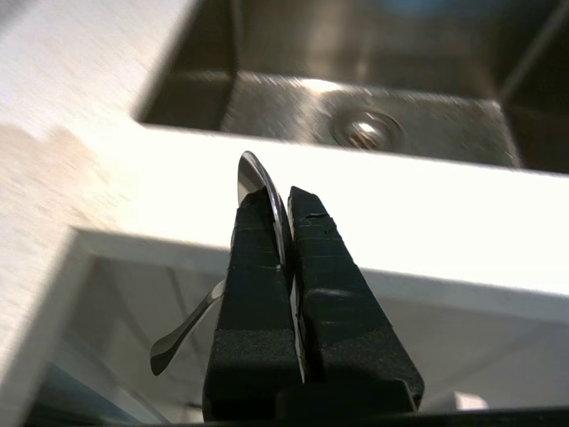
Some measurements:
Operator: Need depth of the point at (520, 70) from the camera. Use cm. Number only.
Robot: 62.5
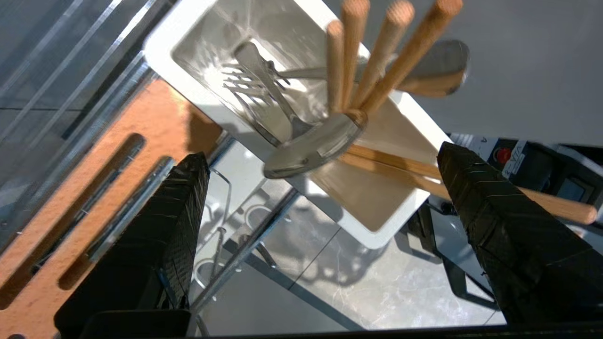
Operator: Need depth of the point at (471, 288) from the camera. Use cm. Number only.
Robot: 68.1
